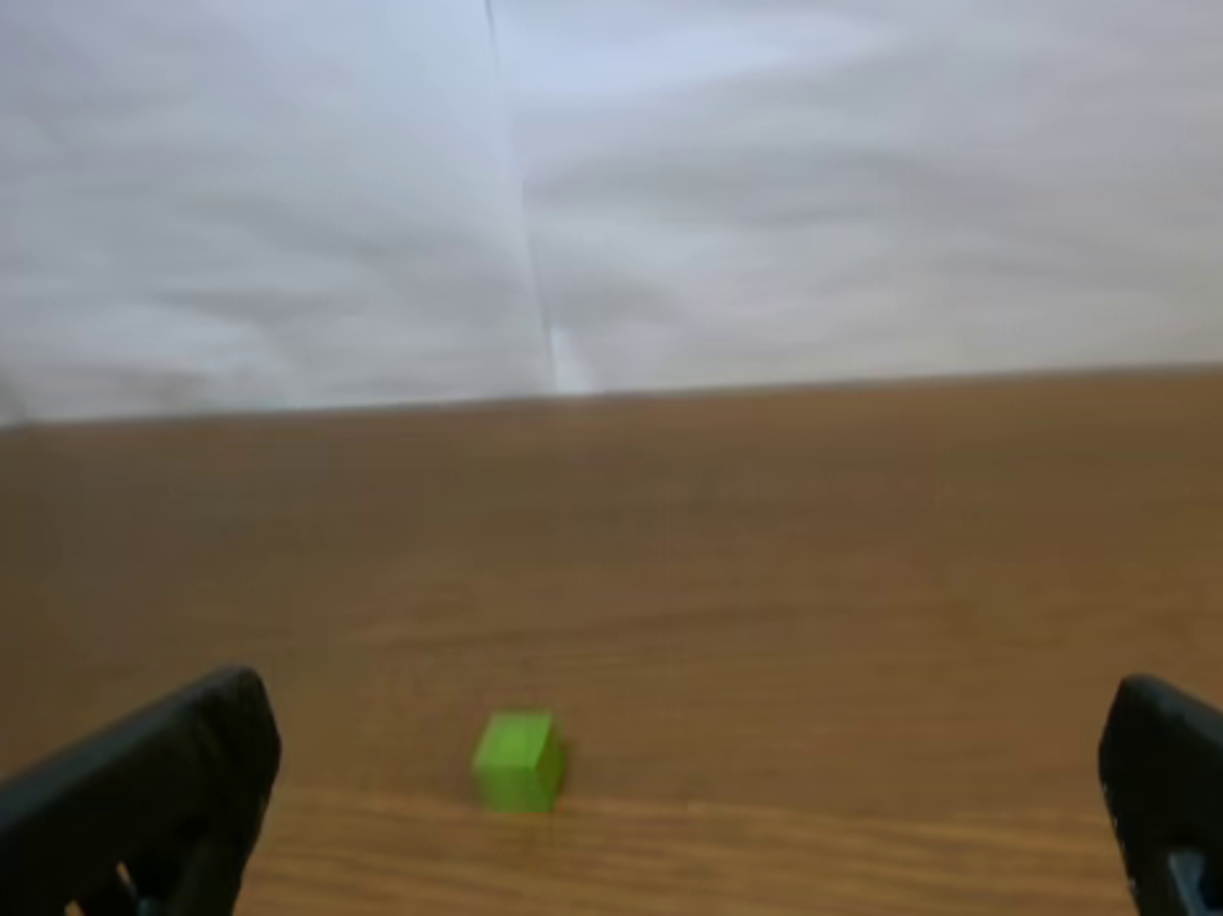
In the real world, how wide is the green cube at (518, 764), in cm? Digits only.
3.5

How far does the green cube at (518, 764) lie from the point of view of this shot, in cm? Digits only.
33.1

